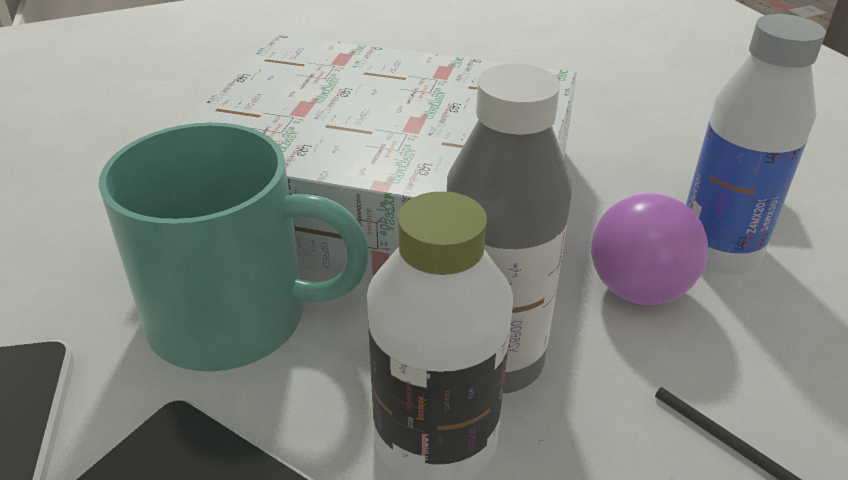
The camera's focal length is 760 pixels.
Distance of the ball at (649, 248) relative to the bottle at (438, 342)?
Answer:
5.7 in
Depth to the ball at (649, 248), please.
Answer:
14.2 in
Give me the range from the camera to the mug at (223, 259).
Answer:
12.6 in
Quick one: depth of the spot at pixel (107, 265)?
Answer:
16.4 in
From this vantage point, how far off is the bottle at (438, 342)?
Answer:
10.2 in
